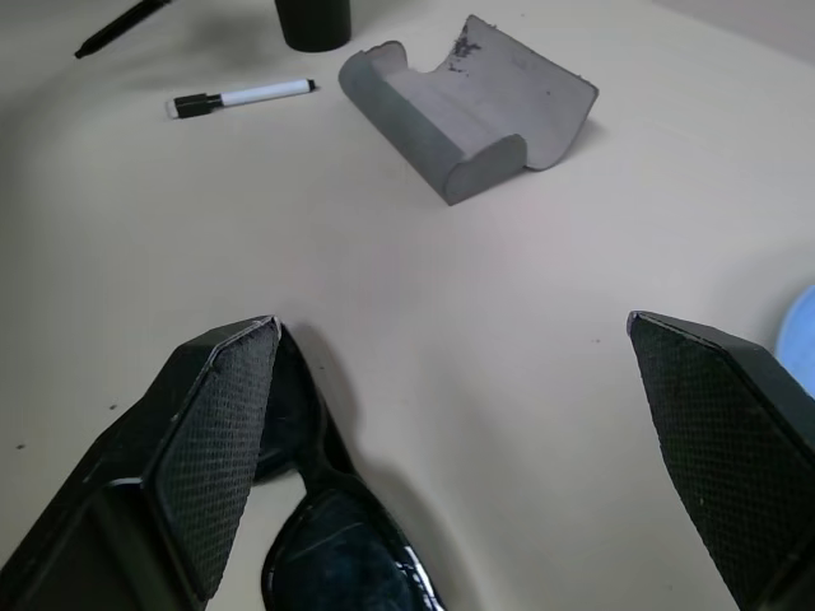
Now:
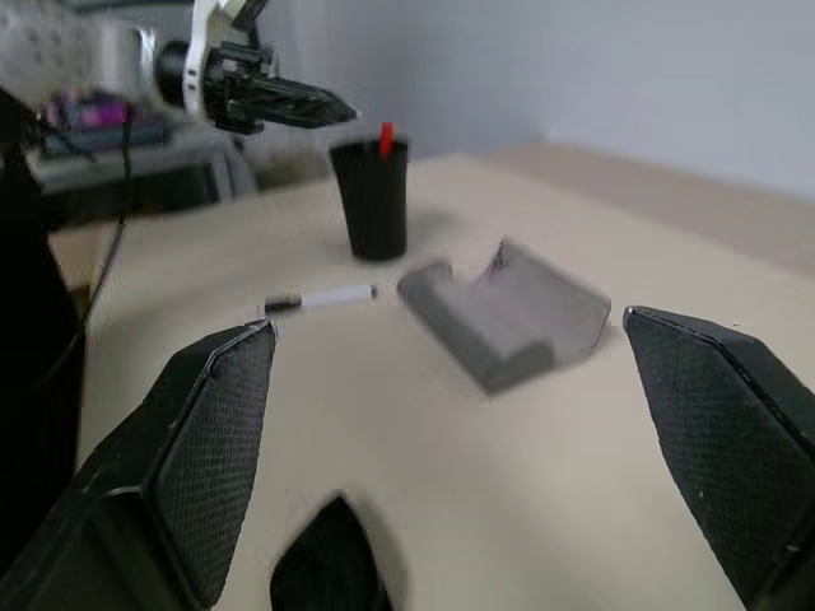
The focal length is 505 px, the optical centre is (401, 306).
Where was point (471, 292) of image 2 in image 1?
[429, 80]
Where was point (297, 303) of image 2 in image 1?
[217, 103]
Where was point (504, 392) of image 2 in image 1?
[468, 198]
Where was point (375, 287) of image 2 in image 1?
[312, 80]
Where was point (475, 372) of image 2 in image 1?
[433, 175]
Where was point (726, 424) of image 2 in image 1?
on the gripper
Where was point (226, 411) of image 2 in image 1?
on the gripper
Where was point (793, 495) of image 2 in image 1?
on the gripper
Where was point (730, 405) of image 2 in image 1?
on the gripper
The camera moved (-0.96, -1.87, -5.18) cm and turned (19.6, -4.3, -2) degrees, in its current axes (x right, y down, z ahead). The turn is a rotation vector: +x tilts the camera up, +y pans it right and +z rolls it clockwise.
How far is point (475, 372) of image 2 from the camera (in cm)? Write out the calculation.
In image 1: (433, 175)
Lens distortion: small
Without the rotation = (433, 175) rotated by (-19.6, 4.3, 2) degrees = (472, 352)
Shift in y = 352 - 372 = -20 px
Pixels from centre = 352 - 306 = 46 px
Depth = (focal length · move down - pixels from centre · move ahead) / shift = (505 · (-1.87) - 46 · (-5.18)) / (-20) = (-944.35 - (-238.28)) / (-20) = -706.07 / (-20) = 35.3 cm
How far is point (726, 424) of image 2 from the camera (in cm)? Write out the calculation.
In image 1: it moves with the camera, so can't triangulate
Estimated depth ≈ 7.0 cm
